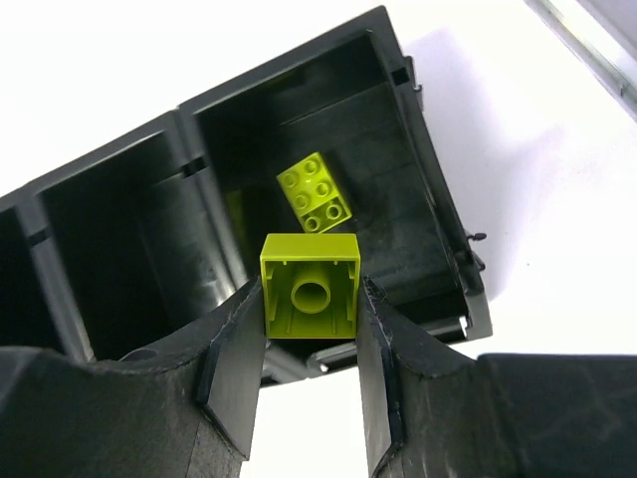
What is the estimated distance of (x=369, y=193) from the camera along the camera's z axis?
0.266m

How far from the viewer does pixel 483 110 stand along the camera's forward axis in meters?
0.244

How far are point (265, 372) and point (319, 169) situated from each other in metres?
0.137

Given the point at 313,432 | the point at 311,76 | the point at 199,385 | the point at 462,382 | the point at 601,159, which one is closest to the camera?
the point at 462,382

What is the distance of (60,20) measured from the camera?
316mm

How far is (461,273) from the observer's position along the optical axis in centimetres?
18.4

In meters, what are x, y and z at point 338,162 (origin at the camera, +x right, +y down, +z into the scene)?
(0.009, -0.051, 0.270)

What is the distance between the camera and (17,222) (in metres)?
0.268

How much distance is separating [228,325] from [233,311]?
0.010 meters

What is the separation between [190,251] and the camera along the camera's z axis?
30.6cm

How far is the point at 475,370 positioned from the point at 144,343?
292mm

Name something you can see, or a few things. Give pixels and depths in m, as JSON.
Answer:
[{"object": "black tray", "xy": [428, 150], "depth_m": 0.181}, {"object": "lime green brick", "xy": [311, 286], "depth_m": 0.143}]

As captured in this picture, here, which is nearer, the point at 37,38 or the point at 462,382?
the point at 462,382

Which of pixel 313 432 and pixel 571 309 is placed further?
pixel 313 432

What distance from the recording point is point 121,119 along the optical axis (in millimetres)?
311

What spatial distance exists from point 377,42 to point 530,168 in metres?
0.128

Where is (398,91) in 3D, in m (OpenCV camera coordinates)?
(0.033, -0.067, 0.180)

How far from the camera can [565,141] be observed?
0.234m
